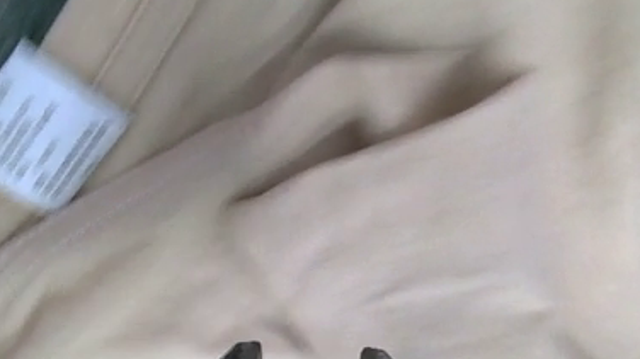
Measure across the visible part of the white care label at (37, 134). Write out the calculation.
Real span ≈ 3.3 cm
Endpoints: (1, 188), (76, 78)
Span in pixels = √((76 - 1)² + (188 - 78)²) = 133 px
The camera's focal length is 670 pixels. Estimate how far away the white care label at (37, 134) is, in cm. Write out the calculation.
Distance from the camera = focal length · real span / span in pixels = 670 · 3.3 / 133 = 16.6 cm
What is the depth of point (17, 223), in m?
0.163
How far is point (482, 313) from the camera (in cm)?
21.7
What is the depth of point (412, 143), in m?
0.183
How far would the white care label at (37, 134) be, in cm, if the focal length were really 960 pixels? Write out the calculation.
Distance from the camera = focal length · real span / span in pixels = 960 · 3.3 / 133 = 23.8 cm
